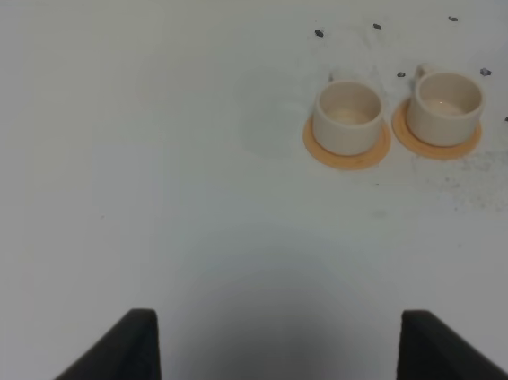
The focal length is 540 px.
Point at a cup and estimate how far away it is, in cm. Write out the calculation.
Location: (448, 99)
Endpoints: (432, 144), (455, 73)
Apparent size = √((455 − 432)² + (144 − 73)²) = 75 px
True size ≈ 6.2 cm
Depth = focal length × true size / apparent size = 540 × 6.2 / 75 = 44.6 cm
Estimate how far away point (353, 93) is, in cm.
45.1
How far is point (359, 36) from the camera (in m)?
0.541
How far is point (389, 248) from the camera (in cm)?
39.6
